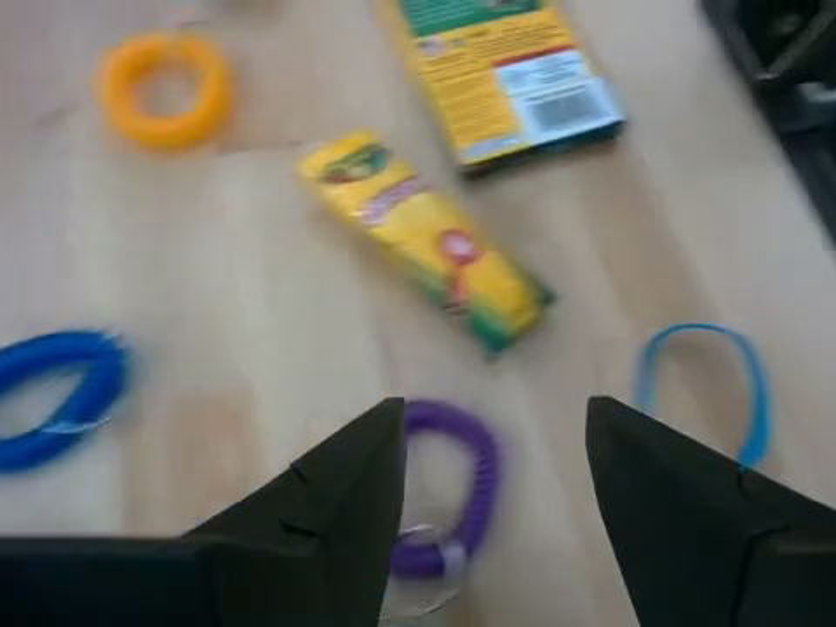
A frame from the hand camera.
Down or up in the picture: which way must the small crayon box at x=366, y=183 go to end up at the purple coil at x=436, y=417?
down
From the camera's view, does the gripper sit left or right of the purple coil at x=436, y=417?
right
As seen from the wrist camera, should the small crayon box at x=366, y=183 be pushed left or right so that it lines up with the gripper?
right
